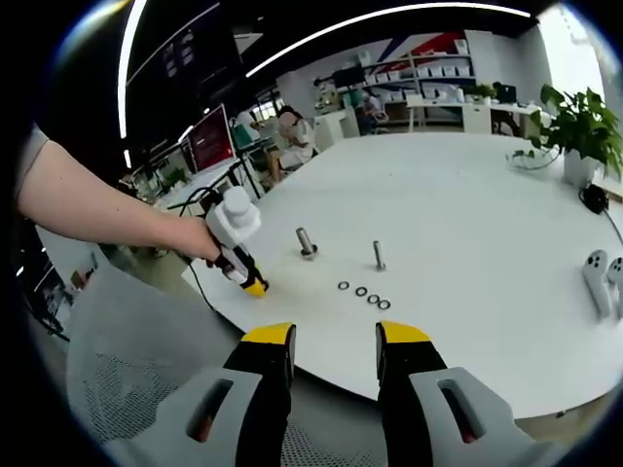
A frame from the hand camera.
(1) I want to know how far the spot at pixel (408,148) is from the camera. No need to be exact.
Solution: around 80 cm
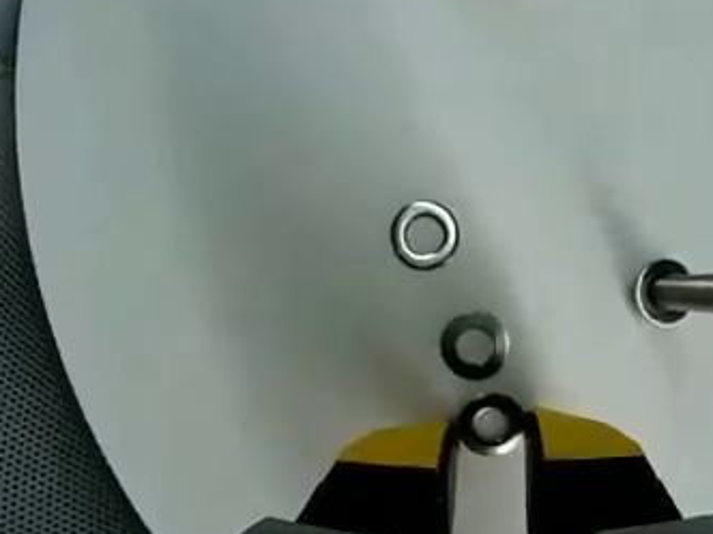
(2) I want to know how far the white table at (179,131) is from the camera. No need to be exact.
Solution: around 14 cm
